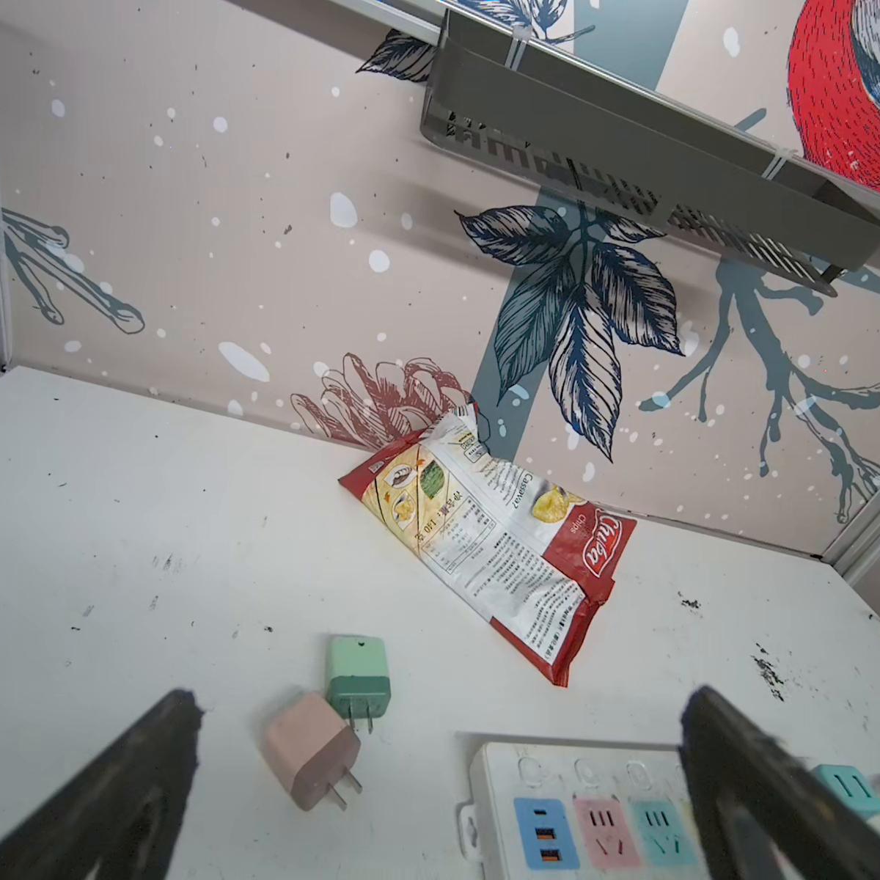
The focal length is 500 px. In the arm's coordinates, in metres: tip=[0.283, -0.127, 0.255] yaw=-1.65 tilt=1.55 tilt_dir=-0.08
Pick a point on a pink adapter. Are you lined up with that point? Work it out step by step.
Pink adapter: at (310, 750)
Going straight down, the gripper lands: below the image
Offset right in the image: about -0.002 m
Offset up in the image: about 0.116 m
Image right, in the arm's axes = (cos(yaw), sin(yaw)) = (cos(-1.65), sin(-1.65)) = (-0.079, -0.997)
Image up, in the arm's axes = (-sin(yaw), cos(yaw)) = (0.997, -0.079)
Move = offset right * image right + offset up * image up = -0.002 * (-0.079, -0.997) + 0.116 * (0.997, -0.079) = (0.116, -0.007) m
New position = tip + move = (0.283, -0.127) + (0.116, -0.007) = (0.399, -0.134) m
Distance to move = sqrt(0.116^2 + (-0.007)^2) = 0.116 m
Lined up (within 0.02 m)? 0.116 >= 0.02, so no
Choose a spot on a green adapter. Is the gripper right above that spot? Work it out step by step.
Green adapter: at (360, 674)
Going straight down, the gripper lands: below the image
Offset right in the image: about 0.021 m
Offset up in the image: about 0.168 m
Image right, in the arm's axes = (cos(yaw), sin(yaw)) = (cos(-1.65), sin(-1.65)) = (-0.079, -0.997)
Image up, in the arm's axes = (-sin(yaw), cos(yaw)) = (0.997, -0.079)
Move = offset right * image right + offset up * image up = 0.021 * (-0.079, -0.997) + 0.168 * (0.997, -0.079) = (0.166, -0.034) m
New position = tip + move = (0.283, -0.127) + (0.166, -0.034) = (0.449, -0.161) m
Distance to move = sqrt(0.166^2 + (-0.034)^2) = 0.169 m
Lined up (within 0.02 m)? 0.169 >= 0.02, so no
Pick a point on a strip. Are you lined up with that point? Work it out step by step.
Strip: at (504, 768)
Going straight down, the gripper lands: below the image
Offset right in the image: about 0.120 m
Offset up in the image: about 0.124 m
Image right, in the arm's axes = (cos(yaw), sin(yaw)) = (cos(-1.65), sin(-1.65)) = (-0.079, -0.997)
Image up, in the arm's axes = (-sin(yaw), cos(yaw)) = (0.997, -0.079)
Move = offset right * image right + offset up * image up = 0.120 * (-0.079, -0.997) + 0.124 * (0.997, -0.079) = (0.114, -0.129) m
New position = tip + move = (0.283, -0.127) + (0.114, -0.129) = (0.397, -0.256) m
Distance to move = sqrt(0.114^2 + (-0.129)^2) = 0.172 m
Lined up (within 0.02 m)? 0.172 >= 0.02, so no
